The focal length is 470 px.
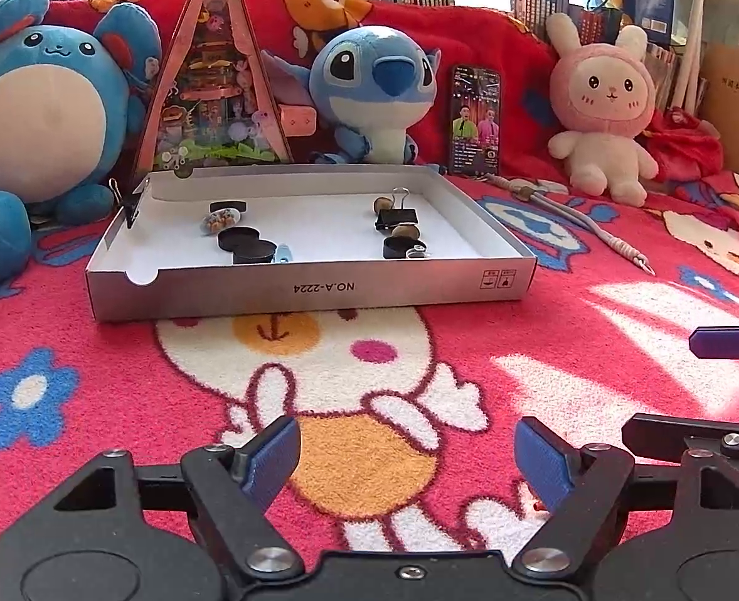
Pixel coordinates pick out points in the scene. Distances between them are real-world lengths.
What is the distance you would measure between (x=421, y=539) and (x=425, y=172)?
40.3 centimetres

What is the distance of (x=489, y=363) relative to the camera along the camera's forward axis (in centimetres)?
26.6

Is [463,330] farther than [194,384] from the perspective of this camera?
Yes

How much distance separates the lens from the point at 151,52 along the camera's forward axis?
14.98 inches

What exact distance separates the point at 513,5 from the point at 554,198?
0.317m

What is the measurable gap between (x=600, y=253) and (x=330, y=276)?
0.299 metres

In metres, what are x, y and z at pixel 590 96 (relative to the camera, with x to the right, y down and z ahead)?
(0.308, -0.293, 0.567)

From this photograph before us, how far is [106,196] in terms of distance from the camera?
1.299 feet

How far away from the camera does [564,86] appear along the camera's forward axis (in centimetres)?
58.9

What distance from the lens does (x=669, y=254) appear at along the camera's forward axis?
0.458m

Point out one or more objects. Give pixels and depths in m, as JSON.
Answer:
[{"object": "shallow white cardboard box", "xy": [314, 292], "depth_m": 0.282}, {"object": "black binder clip", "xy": [397, 216], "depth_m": 0.401}, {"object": "phone", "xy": [475, 119], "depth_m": 0.602}, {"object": "triangular display house", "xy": [214, 85], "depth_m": 0.416}, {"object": "pink rabbit", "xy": [603, 116], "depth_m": 0.575}]

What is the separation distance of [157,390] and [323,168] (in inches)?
12.32

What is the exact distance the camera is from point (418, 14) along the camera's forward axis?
55.3 centimetres

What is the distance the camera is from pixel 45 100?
305mm

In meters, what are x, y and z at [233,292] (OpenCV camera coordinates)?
(-0.080, -0.005, 0.269)

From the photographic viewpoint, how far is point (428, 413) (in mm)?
225

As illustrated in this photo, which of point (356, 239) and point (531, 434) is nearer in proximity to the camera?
point (531, 434)
